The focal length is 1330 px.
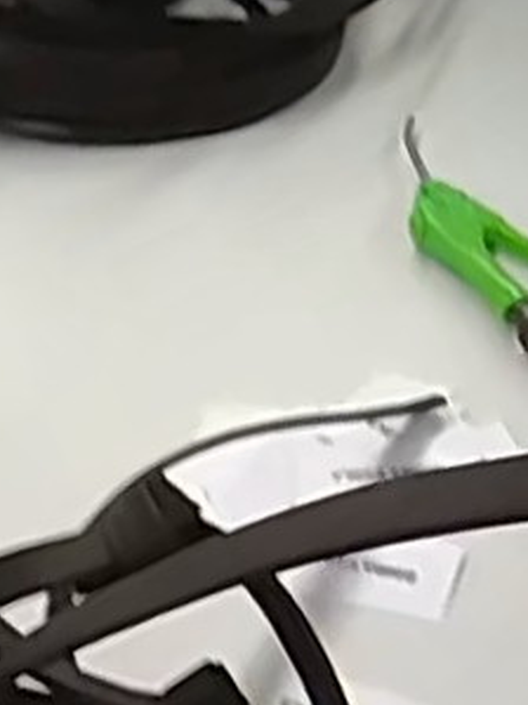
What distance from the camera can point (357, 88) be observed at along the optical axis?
94.2 cm

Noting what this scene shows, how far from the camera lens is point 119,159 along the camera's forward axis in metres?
0.893

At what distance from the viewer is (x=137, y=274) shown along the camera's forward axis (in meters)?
0.788

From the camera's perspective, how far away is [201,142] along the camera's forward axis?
91.0cm

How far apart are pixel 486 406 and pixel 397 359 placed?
6.4 centimetres

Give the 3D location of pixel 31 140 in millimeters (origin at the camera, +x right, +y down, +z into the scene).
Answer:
(-153, -141, 905)

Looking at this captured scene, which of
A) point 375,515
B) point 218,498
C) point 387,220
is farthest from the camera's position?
point 387,220

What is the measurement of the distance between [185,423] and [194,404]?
0.060 feet

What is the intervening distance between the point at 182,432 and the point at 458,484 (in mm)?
417

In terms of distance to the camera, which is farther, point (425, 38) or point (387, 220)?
point (425, 38)

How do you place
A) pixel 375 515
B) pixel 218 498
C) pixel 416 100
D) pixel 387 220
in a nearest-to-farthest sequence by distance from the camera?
1. pixel 375 515
2. pixel 218 498
3. pixel 387 220
4. pixel 416 100

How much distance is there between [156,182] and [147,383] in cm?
19.2

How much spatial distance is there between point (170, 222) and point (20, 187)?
4.08 inches

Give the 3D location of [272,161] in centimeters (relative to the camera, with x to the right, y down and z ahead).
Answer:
(0.6, -12.5, 87.8)

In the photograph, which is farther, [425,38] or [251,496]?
[425,38]

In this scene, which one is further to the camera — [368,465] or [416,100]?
[416,100]

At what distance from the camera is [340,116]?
36.12 inches

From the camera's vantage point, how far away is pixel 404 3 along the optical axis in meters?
1.038

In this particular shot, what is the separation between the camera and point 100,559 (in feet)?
1.152

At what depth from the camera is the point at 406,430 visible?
2.101 feet

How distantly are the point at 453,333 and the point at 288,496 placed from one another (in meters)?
0.145

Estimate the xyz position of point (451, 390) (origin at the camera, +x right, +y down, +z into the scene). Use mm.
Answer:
(95, 19, 668)

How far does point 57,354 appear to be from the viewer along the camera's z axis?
2.436 feet
